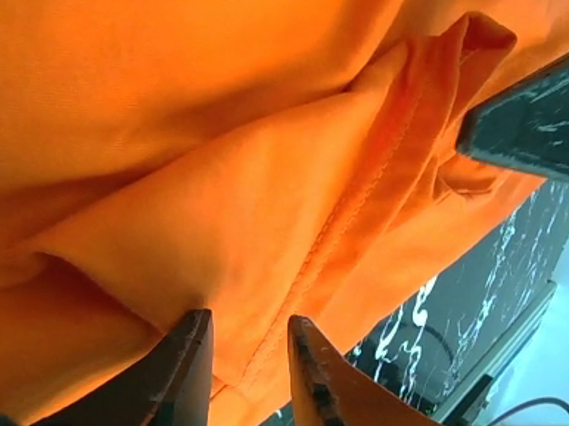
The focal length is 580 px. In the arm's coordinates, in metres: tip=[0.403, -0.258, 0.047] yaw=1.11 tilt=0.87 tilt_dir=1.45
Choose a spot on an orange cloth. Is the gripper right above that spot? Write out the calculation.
Orange cloth: pixel (83, 118)
Going straight down, the gripper lands at: (222, 307)
Offset right in the image ≈ -0.025 m
Offset up in the image ≈ 0.058 m
Image right, in the arm's axes = (cos(yaw), sin(yaw)) = (cos(1.11), sin(1.11)) = (0.445, 0.896)
Image up, in the arm's axes = (-sin(yaw), cos(yaw)) = (-0.896, 0.445)
Move = offset right × image right + offset up × image up = -0.025 × (0.445, 0.896) + 0.058 × (-0.896, 0.445) = (-0.063, 0.003) m
Target = tip + move = (0.403, -0.258) + (-0.063, 0.003) = (0.340, -0.255) m
Length of the move = √((-0.063)² + 0.003²) = 0.063 m
Lined up (within 0.02 m)? 0.063 ≥ 0.02, so no
